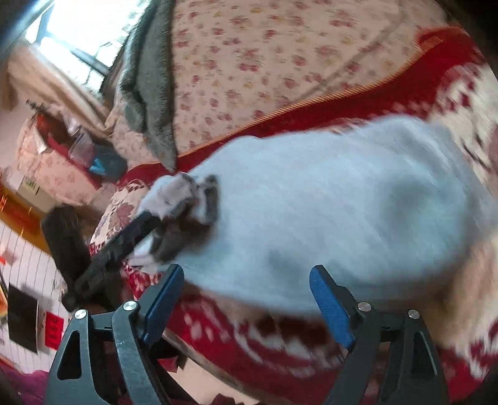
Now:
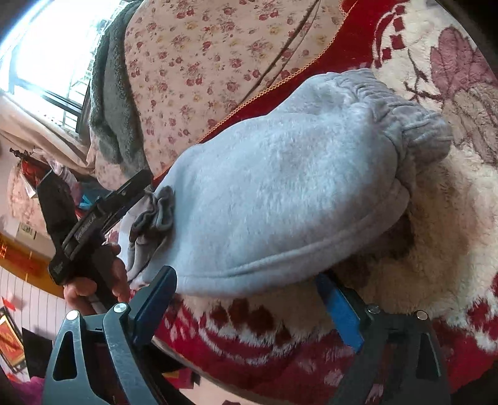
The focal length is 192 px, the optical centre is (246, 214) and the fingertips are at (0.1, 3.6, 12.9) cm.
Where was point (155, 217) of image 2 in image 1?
[195, 207]
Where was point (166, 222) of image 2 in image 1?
[208, 216]
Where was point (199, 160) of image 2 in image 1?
[257, 157]
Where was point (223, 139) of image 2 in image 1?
[293, 145]
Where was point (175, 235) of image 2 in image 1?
[215, 233]
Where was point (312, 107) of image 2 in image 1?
[399, 148]
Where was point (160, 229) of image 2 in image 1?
[201, 223]
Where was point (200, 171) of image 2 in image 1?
[257, 171]
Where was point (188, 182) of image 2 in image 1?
[239, 177]
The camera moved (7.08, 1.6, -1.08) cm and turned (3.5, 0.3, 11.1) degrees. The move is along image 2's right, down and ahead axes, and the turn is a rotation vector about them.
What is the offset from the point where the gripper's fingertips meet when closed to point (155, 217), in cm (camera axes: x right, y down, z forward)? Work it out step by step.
In image 1: (195, 207)
Lens distortion: too large to triangulate
Depth by eye ≈ 28.1 cm
Right of the camera ≈ -14.4 cm
Down from the camera ≈ 0.5 cm
From the fingertips = (right, down, depth) - fingertips = (-14.4, 0.5, 28.1) - (0.1, 3.6, 12.9) = (-14.5, -3.1, 15.2) cm
Between the fingers? no
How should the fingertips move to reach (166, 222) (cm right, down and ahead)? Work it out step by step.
In image 1: (208, 216)
Lens distortion: too large to triangulate
Depth by eye ≈ 27.7 cm
Right of the camera ≈ -12.2 cm
Down from the camera ≈ 1.3 cm
From the fingertips = (right, down, depth) - fingertips = (-12.2, 1.3, 27.7) - (0.1, 3.6, 12.9) = (-12.3, -2.3, 14.8) cm
Between the fingers? no
